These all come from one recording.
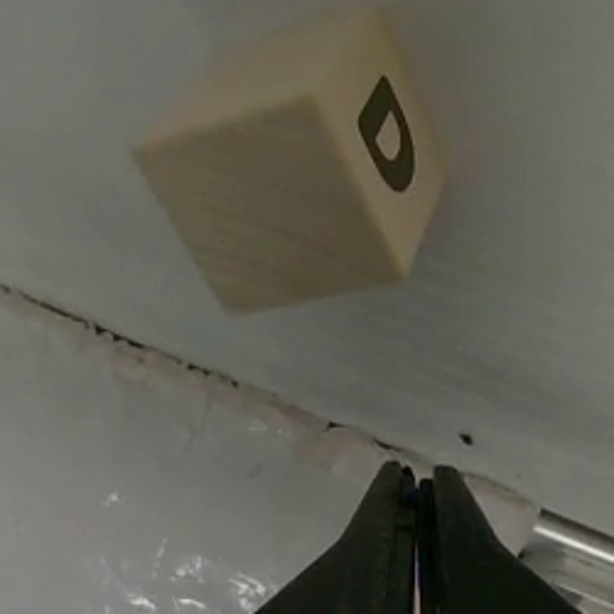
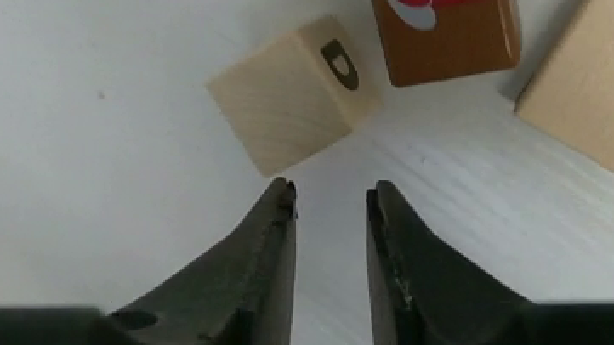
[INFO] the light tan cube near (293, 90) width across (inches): 1.6
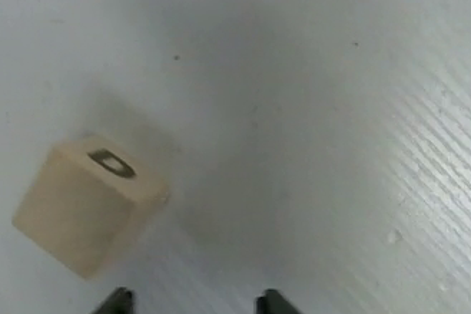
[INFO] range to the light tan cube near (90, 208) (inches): 6.1
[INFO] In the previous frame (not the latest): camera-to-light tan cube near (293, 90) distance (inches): 6.4
